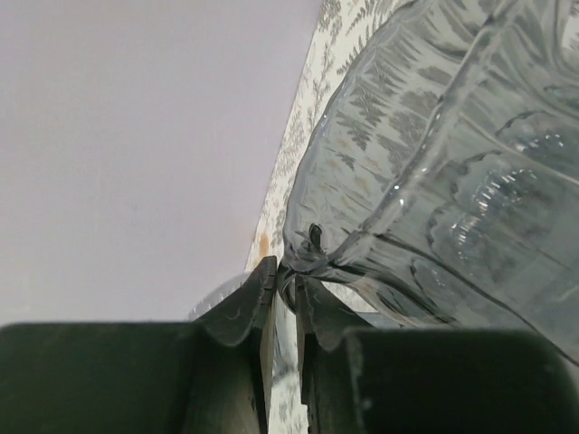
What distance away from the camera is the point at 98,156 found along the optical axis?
32.5 cm

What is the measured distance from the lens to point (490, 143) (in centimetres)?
16.4

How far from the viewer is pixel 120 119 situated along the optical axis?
31.6cm

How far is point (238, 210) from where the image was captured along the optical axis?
1.347ft

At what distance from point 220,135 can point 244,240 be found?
0.139m

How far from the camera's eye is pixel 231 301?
0.095 meters

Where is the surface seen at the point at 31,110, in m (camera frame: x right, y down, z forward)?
(-0.214, -0.091, 0.288)

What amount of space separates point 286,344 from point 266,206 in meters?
0.158

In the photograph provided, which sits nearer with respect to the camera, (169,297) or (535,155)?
(535,155)

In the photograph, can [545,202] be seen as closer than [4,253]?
Yes

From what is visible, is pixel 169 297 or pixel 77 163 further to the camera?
pixel 169 297

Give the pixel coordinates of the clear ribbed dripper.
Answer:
(434, 181)

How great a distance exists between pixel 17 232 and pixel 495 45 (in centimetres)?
40.9

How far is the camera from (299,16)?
0.321m

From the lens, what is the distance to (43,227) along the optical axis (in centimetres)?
34.2

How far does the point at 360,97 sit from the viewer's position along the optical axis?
24.9 centimetres

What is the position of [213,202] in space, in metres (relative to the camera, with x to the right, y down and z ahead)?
(-0.087, -0.020, 0.393)

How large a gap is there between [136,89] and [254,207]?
17.4 cm
